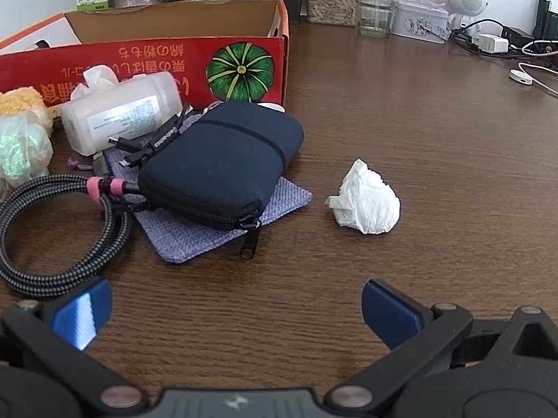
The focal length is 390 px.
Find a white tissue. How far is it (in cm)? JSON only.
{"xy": [365, 206], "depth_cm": 21.6}
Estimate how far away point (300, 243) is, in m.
0.216
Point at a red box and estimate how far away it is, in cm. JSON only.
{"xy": [198, 41], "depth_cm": 31.4}
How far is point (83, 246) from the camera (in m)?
0.216
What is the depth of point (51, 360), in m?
0.063
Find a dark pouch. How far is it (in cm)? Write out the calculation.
Pixel: (218, 175)
Opposite edges: (169, 143), (274, 188)
Span in the image = √((274 − 169)² + (188 − 143)²) = 114 px
Real span ≈ 6.6 cm
Distance = focal length × real span / span in the image = 390 × 6.6 / 114 = 22.6 cm
